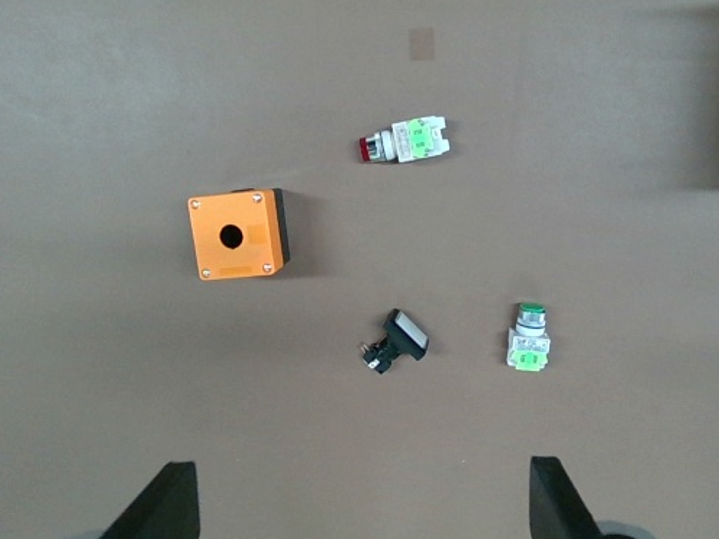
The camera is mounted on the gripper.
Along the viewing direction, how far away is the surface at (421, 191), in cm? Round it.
55
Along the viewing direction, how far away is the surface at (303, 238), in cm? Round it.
58
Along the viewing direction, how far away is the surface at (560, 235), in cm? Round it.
55
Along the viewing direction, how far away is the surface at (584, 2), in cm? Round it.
50
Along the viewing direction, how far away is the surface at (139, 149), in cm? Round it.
58
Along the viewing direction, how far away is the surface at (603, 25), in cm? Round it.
50
